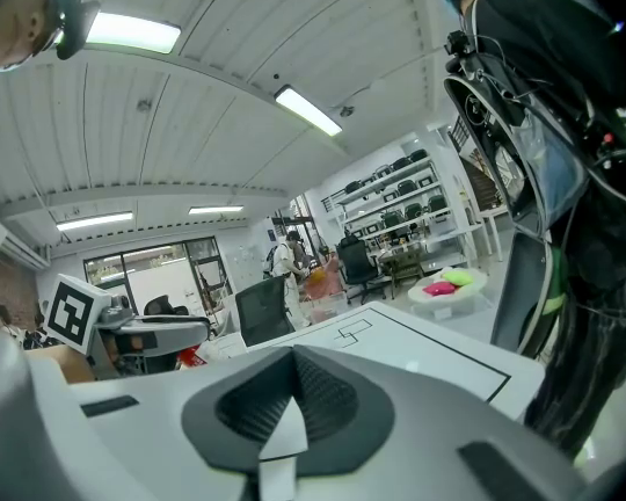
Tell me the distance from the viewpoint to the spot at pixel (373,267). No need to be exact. approximately 2.9 meters
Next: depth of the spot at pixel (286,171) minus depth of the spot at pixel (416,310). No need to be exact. approximately 1.8 meters
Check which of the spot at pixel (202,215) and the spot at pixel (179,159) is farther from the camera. the spot at pixel (202,215)
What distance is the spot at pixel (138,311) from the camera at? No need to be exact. approximately 2.7 meters
